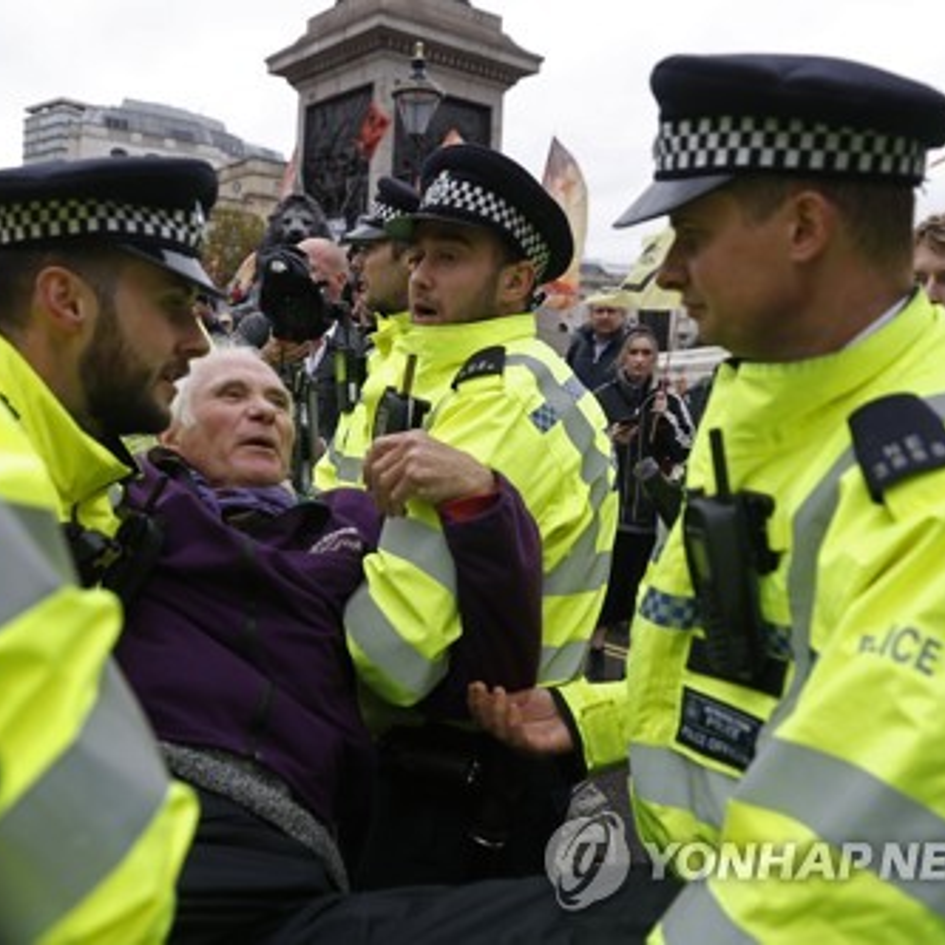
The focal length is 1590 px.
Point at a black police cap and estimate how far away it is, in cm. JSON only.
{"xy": [784, 126], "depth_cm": 131.3}
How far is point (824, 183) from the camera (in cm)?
130.9
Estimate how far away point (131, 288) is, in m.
1.53
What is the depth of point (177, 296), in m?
1.55
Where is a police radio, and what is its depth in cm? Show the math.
Location: (730, 571)
Edge pixels: (719, 429), (739, 682)
Span in the image = √((739 − 719)² + (682 − 429)²) = 254 px
Real span ≈ 20.8 cm
Depth = focal length × real span / span in the image = 1590 × 20.8 / 254 = 130.2 cm
